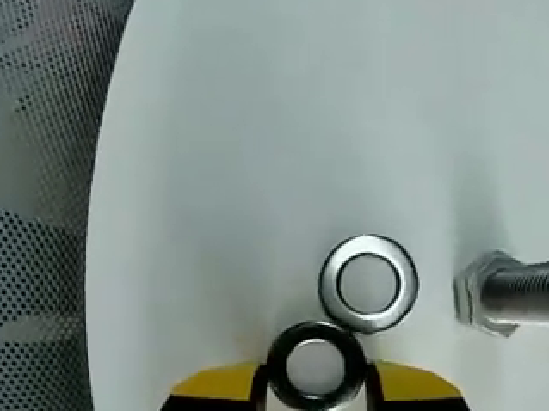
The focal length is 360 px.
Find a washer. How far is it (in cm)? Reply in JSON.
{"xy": [386, 250], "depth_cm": 13.4}
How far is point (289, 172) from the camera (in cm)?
14.2
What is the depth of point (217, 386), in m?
0.087
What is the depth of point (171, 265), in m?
0.135
